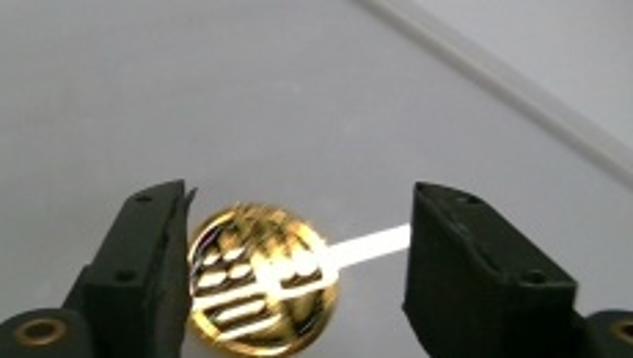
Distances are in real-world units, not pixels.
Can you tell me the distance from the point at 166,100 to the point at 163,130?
1.0cm

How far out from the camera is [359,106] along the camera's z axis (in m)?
0.192

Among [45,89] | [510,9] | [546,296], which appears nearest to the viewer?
[546,296]

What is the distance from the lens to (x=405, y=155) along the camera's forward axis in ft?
0.621

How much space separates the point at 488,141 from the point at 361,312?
7.5cm

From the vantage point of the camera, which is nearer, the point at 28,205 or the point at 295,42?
the point at 28,205

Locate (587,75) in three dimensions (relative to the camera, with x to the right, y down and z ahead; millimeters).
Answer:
(97, -37, 229)

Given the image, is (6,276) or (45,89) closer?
(6,276)

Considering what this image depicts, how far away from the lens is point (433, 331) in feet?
0.303

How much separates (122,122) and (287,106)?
0.050 metres

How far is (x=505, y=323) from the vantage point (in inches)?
2.95

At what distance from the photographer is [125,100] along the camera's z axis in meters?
0.168

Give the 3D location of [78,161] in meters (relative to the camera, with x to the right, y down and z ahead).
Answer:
(-0.064, -0.005, 0.156)

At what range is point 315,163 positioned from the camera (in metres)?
0.178

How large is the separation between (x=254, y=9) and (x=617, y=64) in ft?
0.453

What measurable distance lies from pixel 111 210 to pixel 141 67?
4.7cm

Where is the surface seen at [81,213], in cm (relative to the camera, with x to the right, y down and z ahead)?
(-6.1, 0.9, 15.0)

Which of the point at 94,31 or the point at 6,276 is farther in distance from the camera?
the point at 94,31

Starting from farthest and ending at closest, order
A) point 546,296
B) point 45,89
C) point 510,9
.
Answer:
point 510,9 > point 45,89 > point 546,296

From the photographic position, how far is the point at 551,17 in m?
0.238

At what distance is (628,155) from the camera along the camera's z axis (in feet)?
0.708

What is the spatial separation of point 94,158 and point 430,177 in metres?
0.100

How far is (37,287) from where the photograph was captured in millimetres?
139
